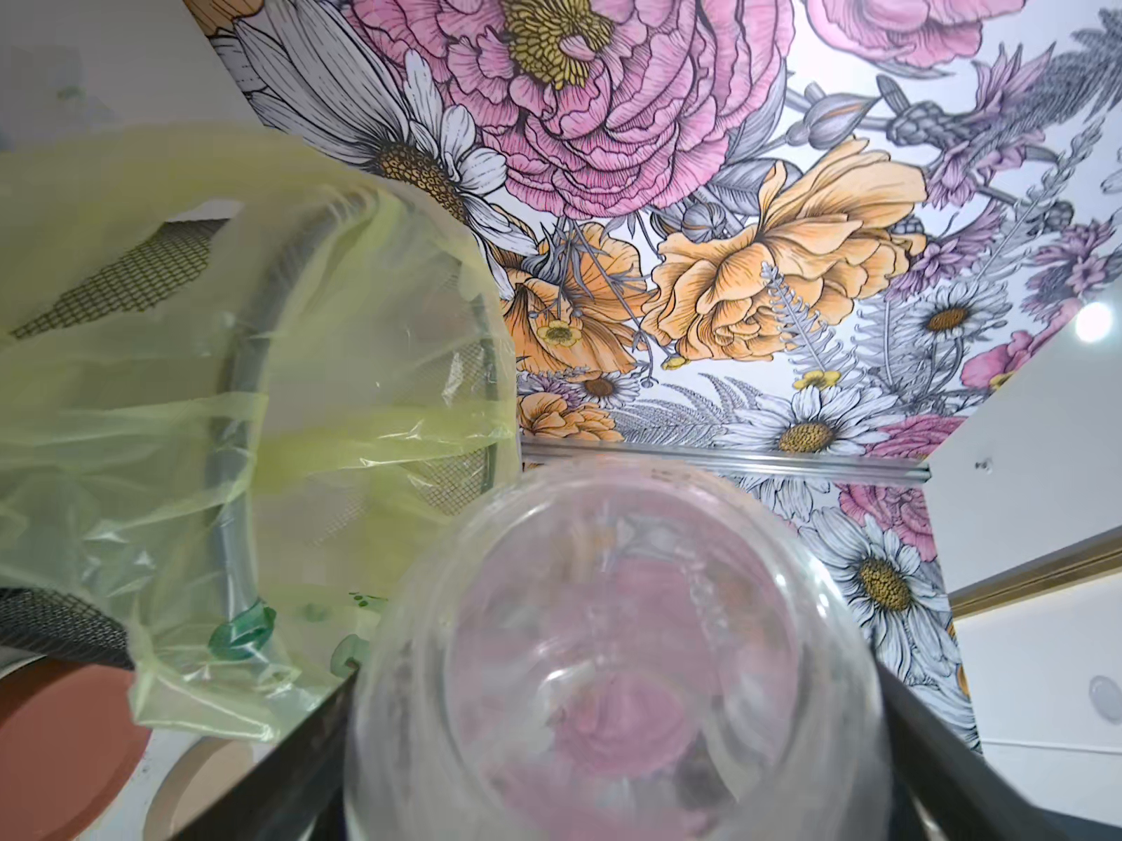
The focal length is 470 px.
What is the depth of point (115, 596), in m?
0.12
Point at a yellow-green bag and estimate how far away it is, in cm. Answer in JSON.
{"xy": [226, 453], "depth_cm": 13.4}
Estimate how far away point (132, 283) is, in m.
0.14
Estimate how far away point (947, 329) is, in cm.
66.7
